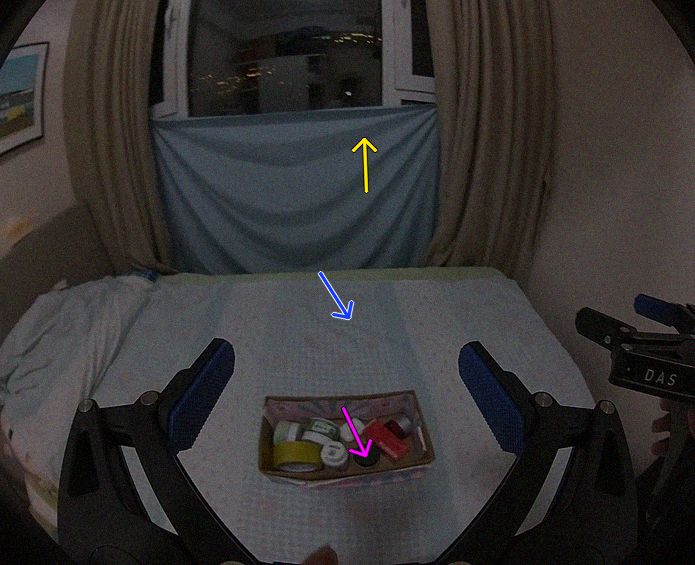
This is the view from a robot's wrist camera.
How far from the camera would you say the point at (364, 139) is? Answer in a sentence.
From the look of it, the point at (364, 139) is 91.4 cm from the camera.
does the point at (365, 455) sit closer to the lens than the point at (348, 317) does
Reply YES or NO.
YES
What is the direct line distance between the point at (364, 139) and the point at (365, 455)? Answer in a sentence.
The segment joining the point at (364, 139) and the point at (365, 455) has a length of 98.8 cm.
